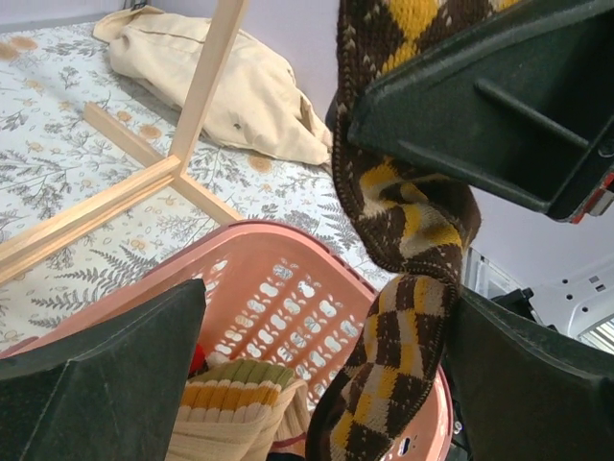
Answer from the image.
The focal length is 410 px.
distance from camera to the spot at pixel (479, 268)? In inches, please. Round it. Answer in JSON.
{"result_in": 29}

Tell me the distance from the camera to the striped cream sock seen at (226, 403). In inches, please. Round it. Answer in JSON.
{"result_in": 10}

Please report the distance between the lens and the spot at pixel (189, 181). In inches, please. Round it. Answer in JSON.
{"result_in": 20}

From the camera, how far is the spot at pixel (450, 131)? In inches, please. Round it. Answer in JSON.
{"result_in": 4}

